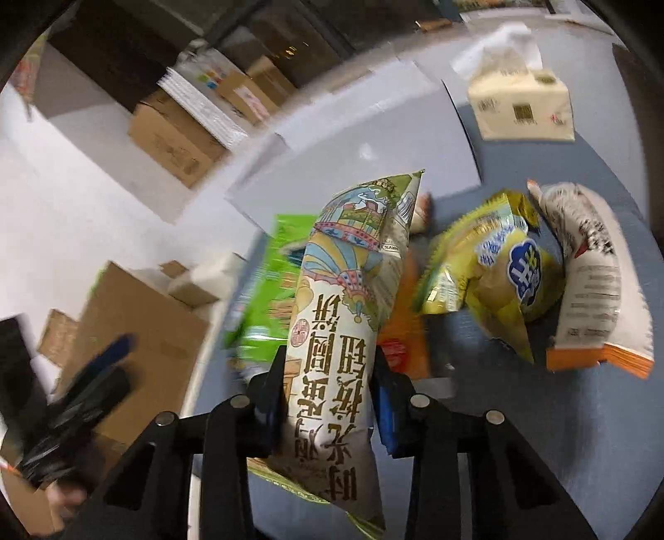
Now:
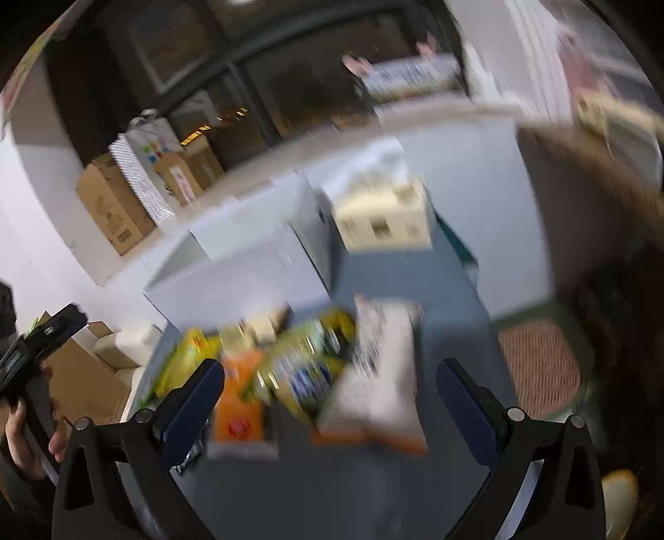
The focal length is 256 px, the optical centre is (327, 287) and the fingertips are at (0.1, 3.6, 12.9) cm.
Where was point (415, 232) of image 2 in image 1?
[559, 119]
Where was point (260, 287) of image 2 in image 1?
[387, 163]
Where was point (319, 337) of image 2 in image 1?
[510, 217]
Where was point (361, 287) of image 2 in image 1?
[518, 172]
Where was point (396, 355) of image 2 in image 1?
[622, 241]
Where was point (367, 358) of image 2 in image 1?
[598, 240]
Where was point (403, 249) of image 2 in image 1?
[545, 139]
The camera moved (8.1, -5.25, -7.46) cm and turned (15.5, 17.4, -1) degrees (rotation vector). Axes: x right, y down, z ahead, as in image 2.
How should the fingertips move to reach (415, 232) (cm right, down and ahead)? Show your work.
In image 1: (559, 119)
Lens distortion: too large to triangulate
Depth: about 32.9 cm
Right of the camera: about 12.0 cm
Down from the camera: about -7.5 cm
Offset = (right, down, depth) - fingertips = (12.0, -7.5, 32.9) - (0.1, 3.6, 12.9) = (11.9, -11.1, 20.0) cm
Between the fingers? no
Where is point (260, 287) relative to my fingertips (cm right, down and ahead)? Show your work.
In image 1: (387, 163)
Lens distortion: too large to triangulate
Depth: about 33.0 cm
Right of the camera: about -8.9 cm
Down from the camera: about 0.0 cm
Offset = (right, down, depth) - fingertips = (-8.9, 0.0, 33.0) - (0.1, 3.6, 12.9) = (-9.0, -3.6, 20.1) cm
Between the fingers? no
